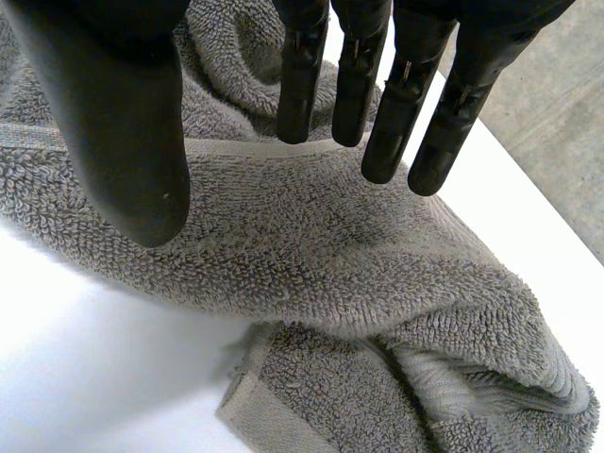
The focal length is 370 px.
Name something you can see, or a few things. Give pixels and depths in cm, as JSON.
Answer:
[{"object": "towel", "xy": [330, 246], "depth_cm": 15.8}]

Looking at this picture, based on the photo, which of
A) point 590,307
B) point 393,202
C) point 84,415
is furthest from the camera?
point 590,307

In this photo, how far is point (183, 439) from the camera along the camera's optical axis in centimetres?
13.6

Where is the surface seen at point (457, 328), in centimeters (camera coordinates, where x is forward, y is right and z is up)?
(15.6, 6.7, -4.4)

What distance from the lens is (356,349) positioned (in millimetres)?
175

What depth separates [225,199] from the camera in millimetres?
158

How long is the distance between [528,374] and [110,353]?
0.552 feet

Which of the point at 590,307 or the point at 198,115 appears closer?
the point at 198,115

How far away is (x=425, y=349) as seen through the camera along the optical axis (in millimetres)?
167

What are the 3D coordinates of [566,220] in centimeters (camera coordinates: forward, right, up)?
(58.3, 42.5, 0.5)

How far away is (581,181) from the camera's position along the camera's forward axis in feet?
1.855

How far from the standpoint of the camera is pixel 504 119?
63.9cm

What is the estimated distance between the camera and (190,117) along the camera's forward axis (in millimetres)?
189

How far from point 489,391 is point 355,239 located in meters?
0.094

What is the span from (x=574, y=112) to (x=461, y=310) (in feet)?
1.903

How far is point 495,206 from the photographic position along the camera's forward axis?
1.556ft

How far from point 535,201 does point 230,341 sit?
56.4cm

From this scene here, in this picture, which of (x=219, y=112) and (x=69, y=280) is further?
(x=219, y=112)
